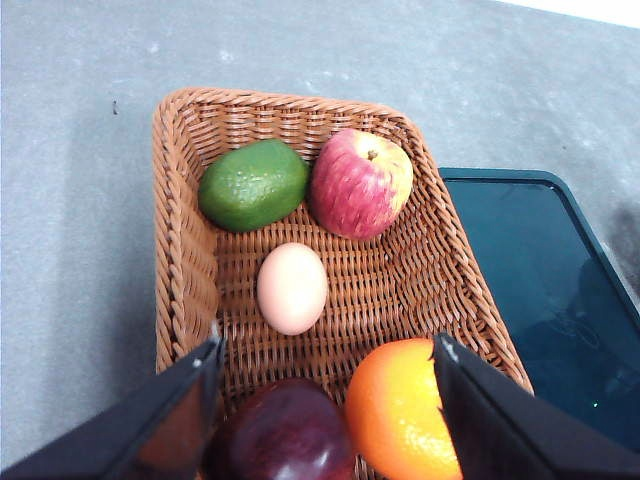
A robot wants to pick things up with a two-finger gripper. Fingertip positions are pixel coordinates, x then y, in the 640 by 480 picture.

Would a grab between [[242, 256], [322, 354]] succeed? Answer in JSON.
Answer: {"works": true}

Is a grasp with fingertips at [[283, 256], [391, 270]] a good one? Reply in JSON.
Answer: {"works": false, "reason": "finger_hits_object"}

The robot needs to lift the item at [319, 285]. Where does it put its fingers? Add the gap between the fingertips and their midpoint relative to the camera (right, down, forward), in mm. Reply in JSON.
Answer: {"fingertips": [[238, 295], [333, 302]], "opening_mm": 63, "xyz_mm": [-30, 39, 296]}

